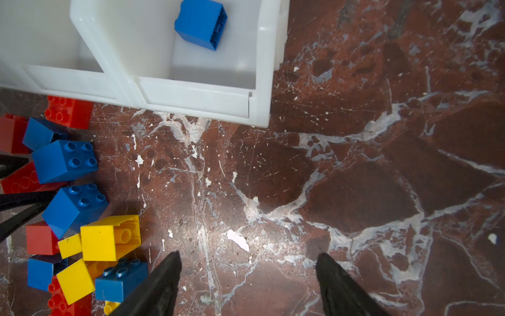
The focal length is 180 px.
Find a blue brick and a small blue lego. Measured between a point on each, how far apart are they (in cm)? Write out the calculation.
Blue brick: pixel (65, 159), depth ≈ 17.8 cm
Small blue lego: pixel (116, 283), depth ≈ 16.7 cm
Offset in the image plane ≈ 12.4 cm
Depth offset = 17.8 - 16.7 = 1.1 cm
Distance = sqrt(offset in the image plane^2 + depth offset^2) = sqrt(12.4^2 + 1.1^2) = 12.4 cm
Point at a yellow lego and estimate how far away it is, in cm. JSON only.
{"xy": [111, 236], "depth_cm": 16.8}
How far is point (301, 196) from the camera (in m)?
0.163
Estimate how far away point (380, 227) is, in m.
0.151
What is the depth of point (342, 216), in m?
0.157
